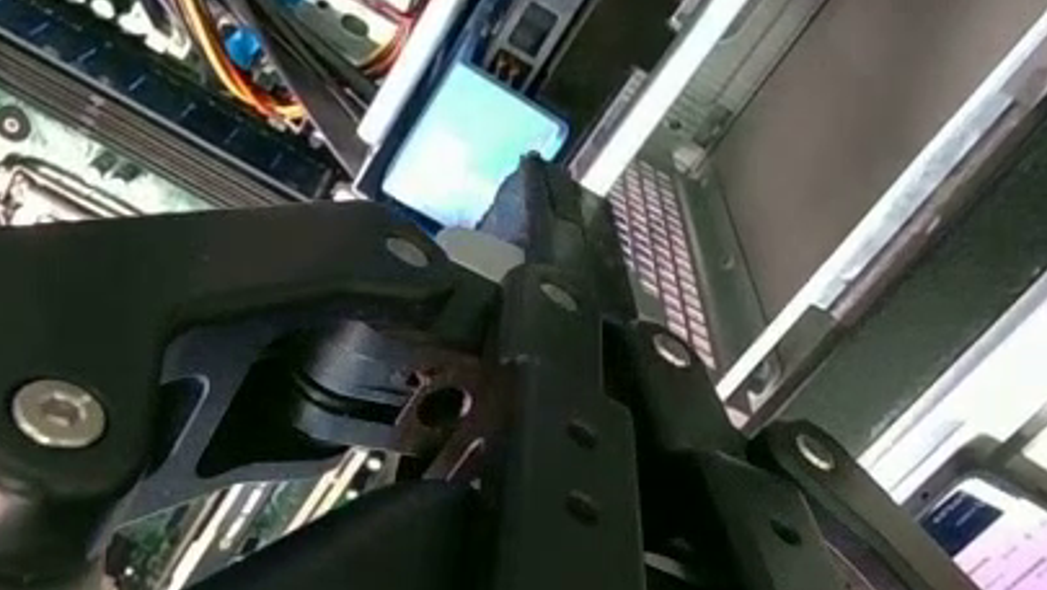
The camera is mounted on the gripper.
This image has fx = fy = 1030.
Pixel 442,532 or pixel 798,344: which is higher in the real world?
Pixel 442,532
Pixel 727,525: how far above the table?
9.7 in
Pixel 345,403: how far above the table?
8.9 in
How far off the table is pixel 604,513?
10.0 in
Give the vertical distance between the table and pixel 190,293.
9.5 in
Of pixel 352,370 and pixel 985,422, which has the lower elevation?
Pixel 985,422
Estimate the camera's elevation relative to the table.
12.6 in
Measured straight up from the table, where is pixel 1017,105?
6.6 in
